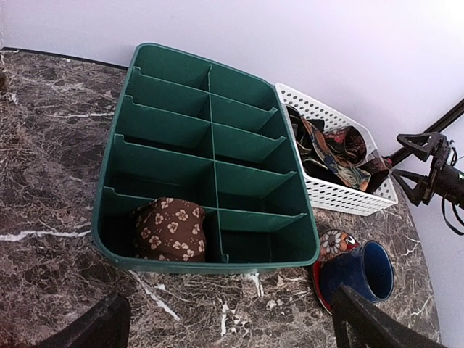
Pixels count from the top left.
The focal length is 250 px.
1. State whether the red floral saucer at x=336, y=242 appears left or right of the gripper. Use a full sentence.
Aligning the TCP with the red floral saucer requires a shift to the right.
2. Going 33 centimeters along the direction the fingers point: short of the red floral saucer still? Yes or no?
No
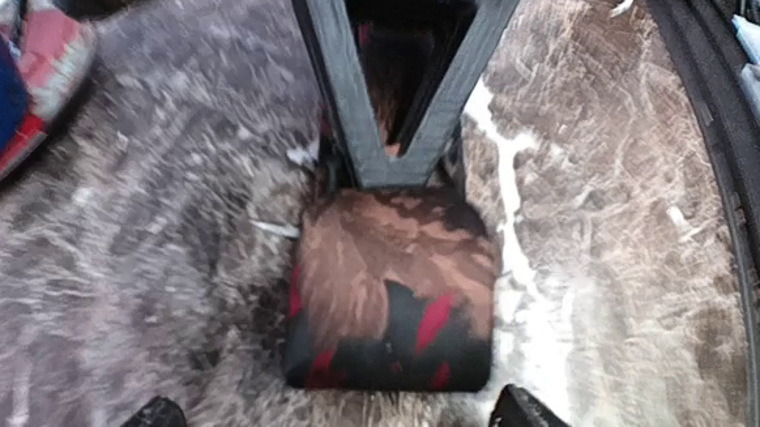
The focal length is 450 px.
3. State whether the red saucer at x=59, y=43 appears left or right of the gripper. Use a full sentence.
Aligning the TCP with the red saucer requires a shift to the left.
4. Going 30 centimeters along the direction the fingers point: short of the red saucer still? Yes or no?
No
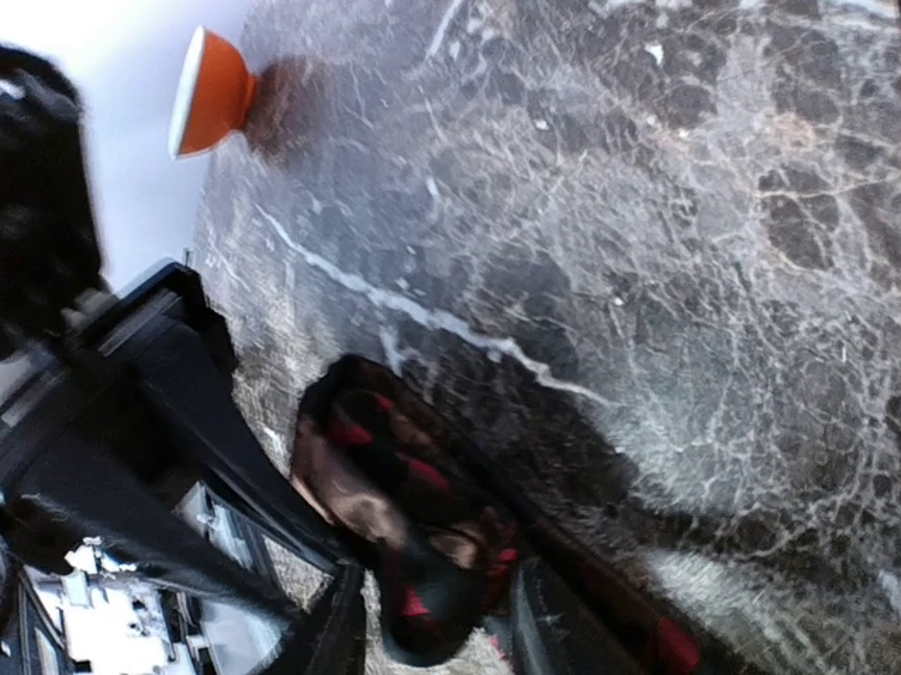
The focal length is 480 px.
5. State whether the orange cup appears left or right of the gripper. Use a full sentence.
Aligning the TCP with the orange cup requires a shift to the left.
6. Going 40 centimeters along the direction the fingers point: short of the orange cup still? Yes or no?
No
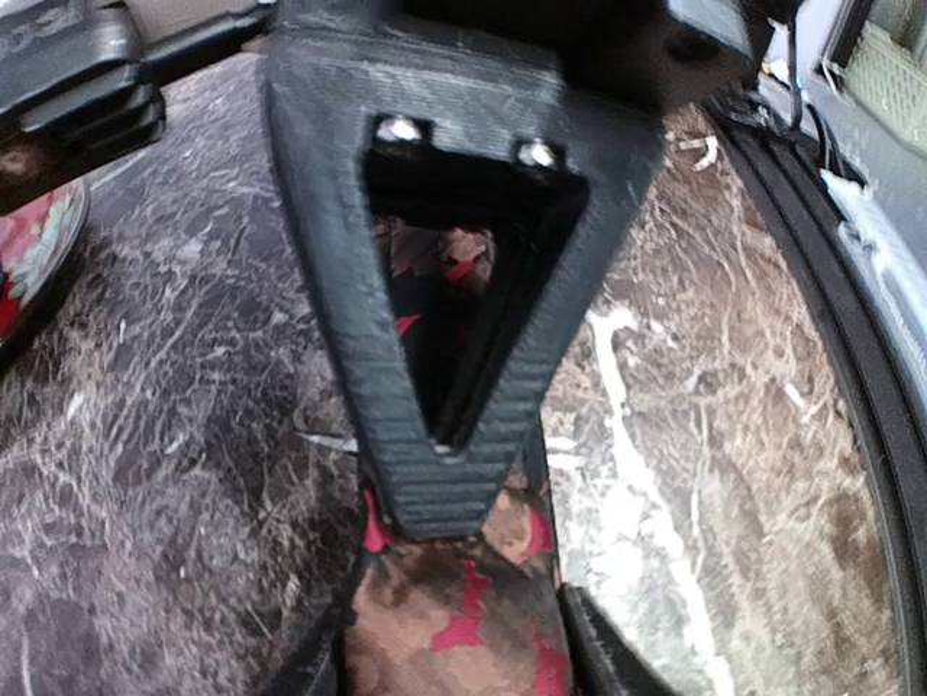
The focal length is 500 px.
7. State whether the red floral saucer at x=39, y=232 appears left or right of the gripper. Use a full sentence.
Aligning the TCP with the red floral saucer requires a shift to the left.
8. Going 22 centimeters along the direction the fingers point: short of the red floral saucer still? Yes or no?
No
